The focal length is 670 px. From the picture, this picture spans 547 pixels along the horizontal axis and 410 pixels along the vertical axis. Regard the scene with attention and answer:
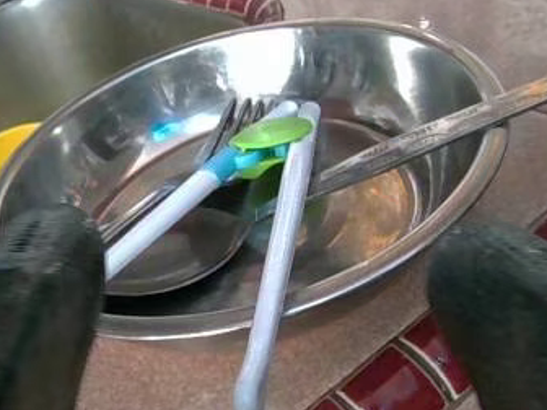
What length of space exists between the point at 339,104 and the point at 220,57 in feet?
0.161

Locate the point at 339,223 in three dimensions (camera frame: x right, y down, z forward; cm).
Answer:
(1.8, 0.5, 18.5)

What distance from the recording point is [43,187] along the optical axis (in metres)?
0.208

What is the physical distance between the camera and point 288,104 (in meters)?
0.231

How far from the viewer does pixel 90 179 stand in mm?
222

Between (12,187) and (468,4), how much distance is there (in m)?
0.204

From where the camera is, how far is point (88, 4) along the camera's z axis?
512mm

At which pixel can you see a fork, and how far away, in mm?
(225, 119), 236 mm

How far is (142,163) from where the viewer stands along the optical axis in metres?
0.233

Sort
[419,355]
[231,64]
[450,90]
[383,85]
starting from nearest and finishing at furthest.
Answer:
[419,355], [450,90], [383,85], [231,64]

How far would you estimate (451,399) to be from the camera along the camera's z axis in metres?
0.153

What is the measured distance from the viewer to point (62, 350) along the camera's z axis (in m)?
0.076

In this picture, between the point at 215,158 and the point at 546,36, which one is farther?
the point at 546,36

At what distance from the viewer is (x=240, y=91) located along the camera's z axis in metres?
0.243

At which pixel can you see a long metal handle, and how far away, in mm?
[541,87], 166 mm

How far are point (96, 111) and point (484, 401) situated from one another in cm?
18.1

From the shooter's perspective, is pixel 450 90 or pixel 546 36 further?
pixel 546 36

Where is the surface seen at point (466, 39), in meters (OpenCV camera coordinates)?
(0.075, -0.065, 0.262)

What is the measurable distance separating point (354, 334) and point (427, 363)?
1.8cm
